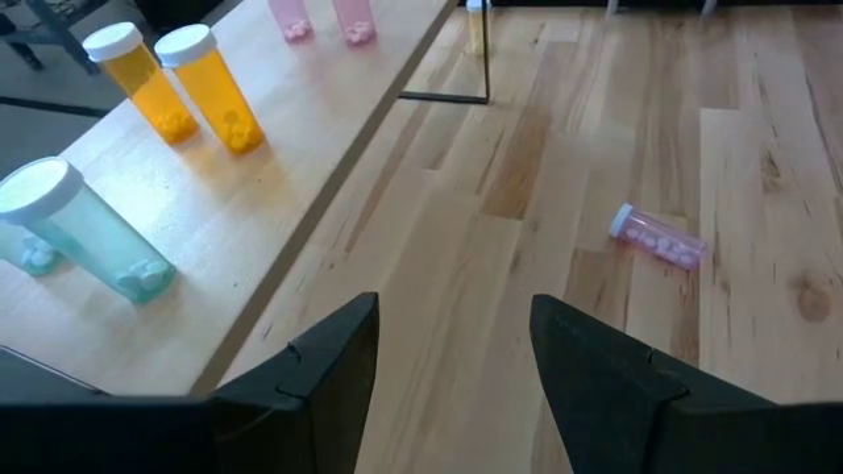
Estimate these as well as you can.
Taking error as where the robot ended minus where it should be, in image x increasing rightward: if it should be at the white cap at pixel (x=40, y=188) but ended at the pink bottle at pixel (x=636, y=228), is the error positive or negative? positive
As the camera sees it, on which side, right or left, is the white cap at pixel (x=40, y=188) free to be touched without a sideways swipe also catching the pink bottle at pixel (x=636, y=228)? left
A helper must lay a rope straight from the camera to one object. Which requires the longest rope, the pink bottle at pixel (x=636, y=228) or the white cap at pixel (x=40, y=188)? the pink bottle
